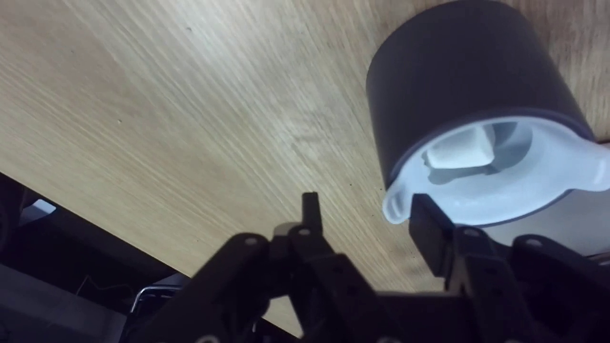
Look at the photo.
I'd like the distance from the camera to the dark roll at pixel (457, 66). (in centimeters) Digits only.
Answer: 15.6
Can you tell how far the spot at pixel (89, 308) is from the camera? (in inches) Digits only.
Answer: 98.3
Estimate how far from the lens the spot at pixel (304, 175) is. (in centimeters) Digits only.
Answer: 29.4
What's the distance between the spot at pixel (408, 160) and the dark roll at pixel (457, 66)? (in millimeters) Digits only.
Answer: 47
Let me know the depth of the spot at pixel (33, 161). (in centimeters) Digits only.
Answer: 30.0
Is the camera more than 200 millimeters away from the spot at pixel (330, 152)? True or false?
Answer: true
